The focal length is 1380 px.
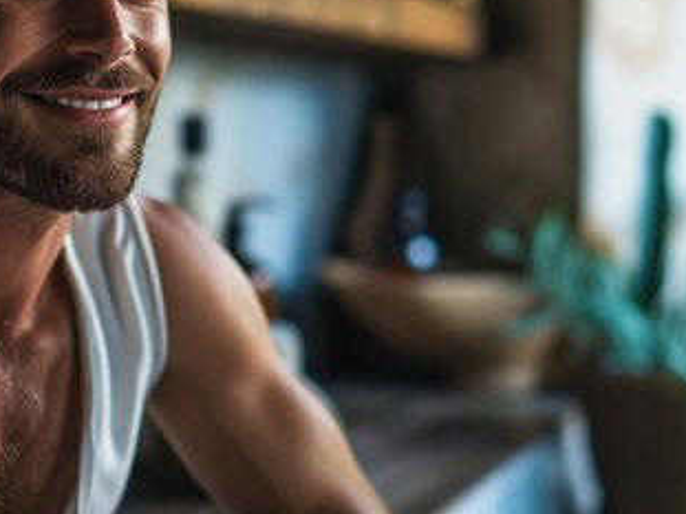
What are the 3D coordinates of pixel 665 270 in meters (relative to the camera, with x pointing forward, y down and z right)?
(1.93, 0.02, 0.44)

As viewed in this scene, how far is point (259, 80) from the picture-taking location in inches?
76.3

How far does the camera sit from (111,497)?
3.31 feet

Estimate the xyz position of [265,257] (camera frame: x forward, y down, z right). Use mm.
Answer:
(1880, 0, -105)

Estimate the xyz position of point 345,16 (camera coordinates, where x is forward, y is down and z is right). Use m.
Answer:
(1.69, -0.30, 0.00)

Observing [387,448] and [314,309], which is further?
[314,309]

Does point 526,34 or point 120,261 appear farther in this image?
point 526,34

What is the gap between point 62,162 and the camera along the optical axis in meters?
0.81

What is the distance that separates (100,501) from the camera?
0.99 meters

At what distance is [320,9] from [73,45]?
0.85 metres

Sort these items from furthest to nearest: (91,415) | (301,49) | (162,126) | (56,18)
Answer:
(301,49) > (162,126) > (91,415) > (56,18)

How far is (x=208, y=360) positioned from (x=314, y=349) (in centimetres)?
111

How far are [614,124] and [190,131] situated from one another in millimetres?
796

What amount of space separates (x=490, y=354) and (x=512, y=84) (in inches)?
17.9

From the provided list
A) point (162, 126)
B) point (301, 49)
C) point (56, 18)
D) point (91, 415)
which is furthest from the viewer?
point (301, 49)

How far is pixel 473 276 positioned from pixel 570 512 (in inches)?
15.3

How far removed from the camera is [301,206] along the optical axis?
2.10 meters

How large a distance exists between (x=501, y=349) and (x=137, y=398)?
1.12 metres

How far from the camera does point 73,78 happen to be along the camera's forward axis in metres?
0.80

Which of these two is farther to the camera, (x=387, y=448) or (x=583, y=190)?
(x=583, y=190)

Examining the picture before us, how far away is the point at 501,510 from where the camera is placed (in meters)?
1.63

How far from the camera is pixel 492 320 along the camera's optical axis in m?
1.99

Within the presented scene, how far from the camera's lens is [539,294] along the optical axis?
1982 mm
